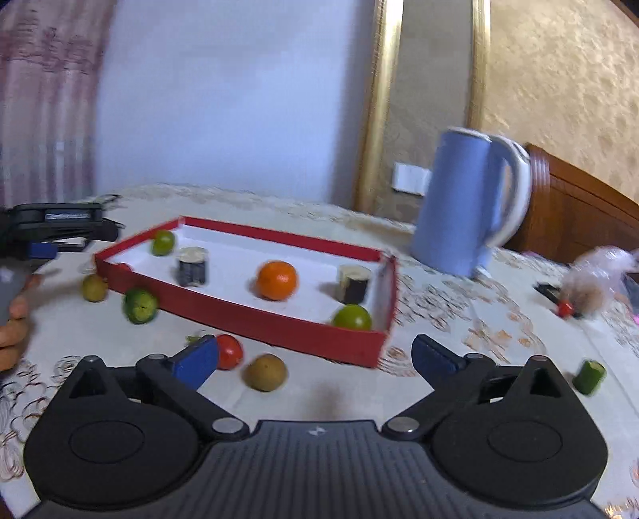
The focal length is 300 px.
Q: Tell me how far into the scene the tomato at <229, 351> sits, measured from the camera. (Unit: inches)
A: 7.9 in.
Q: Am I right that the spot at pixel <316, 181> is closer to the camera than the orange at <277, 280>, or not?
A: No.
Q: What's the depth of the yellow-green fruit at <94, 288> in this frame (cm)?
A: 23.8 cm.
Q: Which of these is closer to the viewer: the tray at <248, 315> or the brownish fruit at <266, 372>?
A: The brownish fruit.
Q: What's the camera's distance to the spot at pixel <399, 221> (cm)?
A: 99.9 cm.
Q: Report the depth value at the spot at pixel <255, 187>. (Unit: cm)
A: 108.5 cm.
